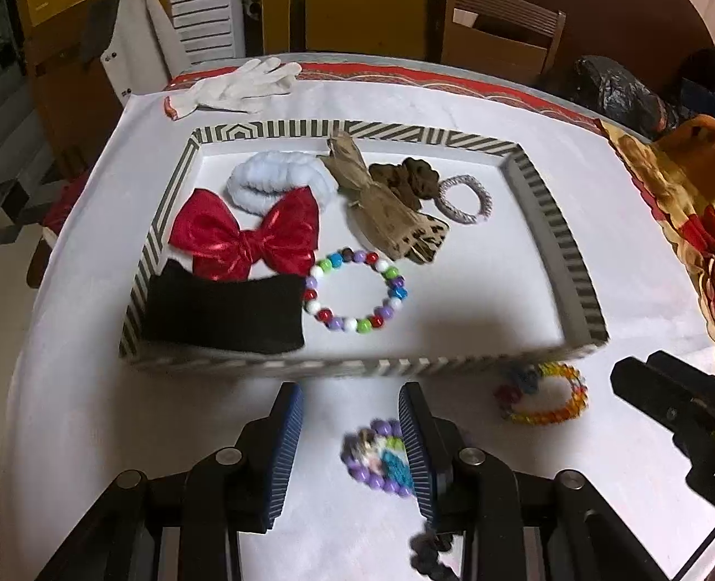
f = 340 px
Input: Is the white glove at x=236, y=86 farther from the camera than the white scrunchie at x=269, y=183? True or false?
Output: True
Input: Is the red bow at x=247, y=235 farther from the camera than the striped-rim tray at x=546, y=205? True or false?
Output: False
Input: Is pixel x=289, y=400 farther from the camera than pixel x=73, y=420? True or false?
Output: False
